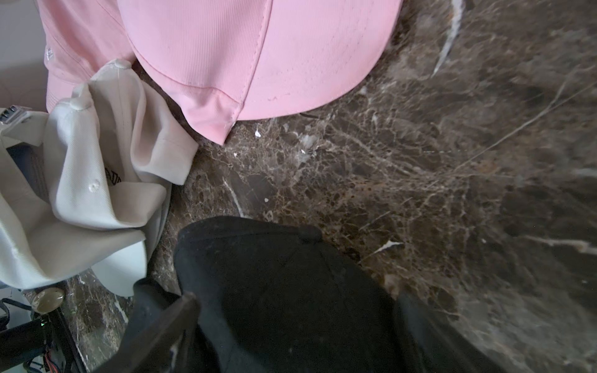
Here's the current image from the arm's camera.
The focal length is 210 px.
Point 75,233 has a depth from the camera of 17.8 cm.
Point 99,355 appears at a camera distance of 33.1 cm.
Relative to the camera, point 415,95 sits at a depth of 13.3 cm.
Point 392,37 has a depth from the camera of 14.1 cm.
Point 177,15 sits 13.5 cm from the camera.
